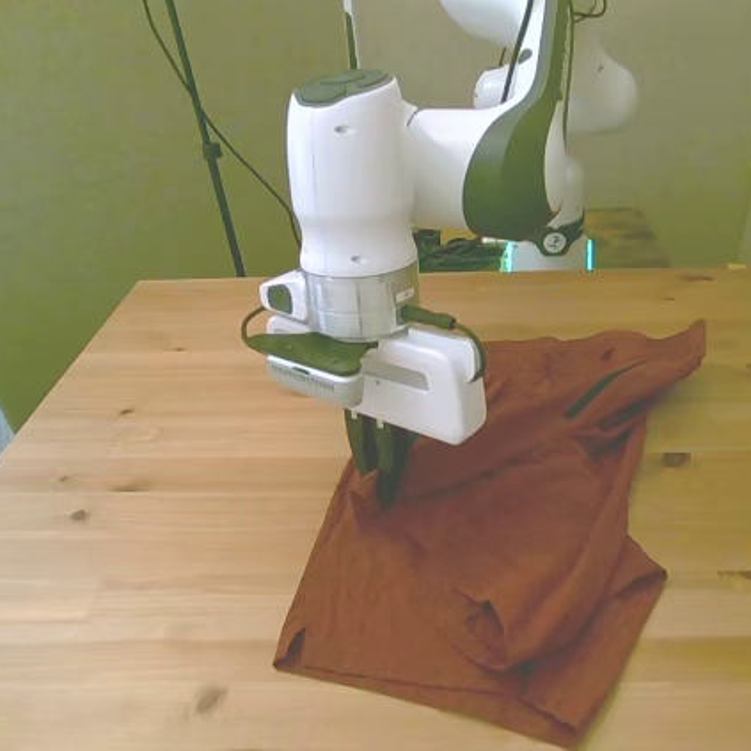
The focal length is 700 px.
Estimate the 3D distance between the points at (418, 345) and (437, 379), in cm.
2.8
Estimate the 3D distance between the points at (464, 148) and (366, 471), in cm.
27.8
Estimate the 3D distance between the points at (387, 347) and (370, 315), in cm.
3.0
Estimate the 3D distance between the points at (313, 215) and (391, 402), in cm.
15.2
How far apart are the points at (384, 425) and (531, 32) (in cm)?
33.3
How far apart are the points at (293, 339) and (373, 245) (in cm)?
14.3
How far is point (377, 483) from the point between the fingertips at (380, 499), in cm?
2.9
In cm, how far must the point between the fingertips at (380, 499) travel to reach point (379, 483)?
3.1
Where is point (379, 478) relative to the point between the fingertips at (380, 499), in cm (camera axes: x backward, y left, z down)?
2.6, -0.1, -2.4
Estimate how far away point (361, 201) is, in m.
0.47
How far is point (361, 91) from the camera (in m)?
0.45
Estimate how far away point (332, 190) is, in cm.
46.3
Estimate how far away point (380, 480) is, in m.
0.59
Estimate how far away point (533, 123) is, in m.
0.50
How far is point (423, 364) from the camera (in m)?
0.50
